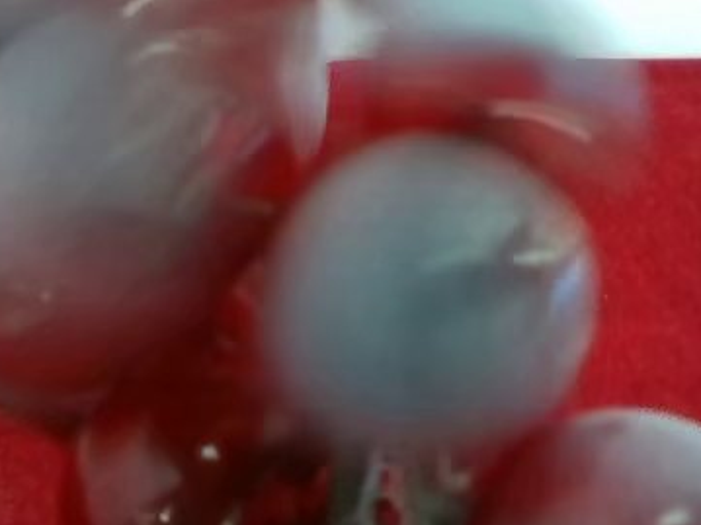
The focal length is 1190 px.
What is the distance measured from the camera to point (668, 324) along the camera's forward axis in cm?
54.1

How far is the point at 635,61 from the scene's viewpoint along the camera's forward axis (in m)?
0.697

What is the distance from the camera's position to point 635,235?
578mm

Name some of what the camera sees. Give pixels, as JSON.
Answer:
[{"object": "grapes", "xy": [284, 307]}]

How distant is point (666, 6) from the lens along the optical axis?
0.730 m

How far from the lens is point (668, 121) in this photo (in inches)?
26.36
